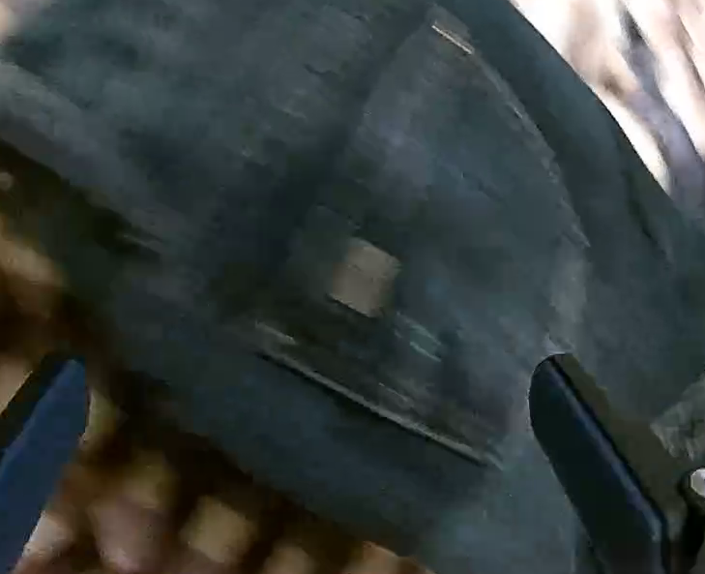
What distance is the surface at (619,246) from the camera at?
24.0 cm.
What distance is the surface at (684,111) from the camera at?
28.5 cm.
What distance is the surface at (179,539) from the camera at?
16.8 cm.
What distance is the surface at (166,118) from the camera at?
14.7 cm.
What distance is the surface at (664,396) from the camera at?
25.9 cm.
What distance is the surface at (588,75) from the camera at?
24.4 cm.
